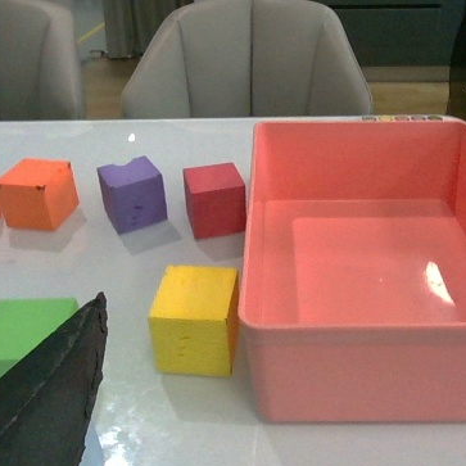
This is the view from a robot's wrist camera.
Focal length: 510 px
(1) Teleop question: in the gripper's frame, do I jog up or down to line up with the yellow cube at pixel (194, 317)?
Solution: Down.
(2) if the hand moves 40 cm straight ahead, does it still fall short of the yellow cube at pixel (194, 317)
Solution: No.
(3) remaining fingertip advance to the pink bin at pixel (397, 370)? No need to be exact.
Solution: 15 cm.
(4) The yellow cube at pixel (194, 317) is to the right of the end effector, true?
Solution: No.
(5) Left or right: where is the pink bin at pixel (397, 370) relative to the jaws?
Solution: Right.
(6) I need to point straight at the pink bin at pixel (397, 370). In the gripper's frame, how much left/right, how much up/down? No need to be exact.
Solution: Right by 8 cm, down by 20 cm.
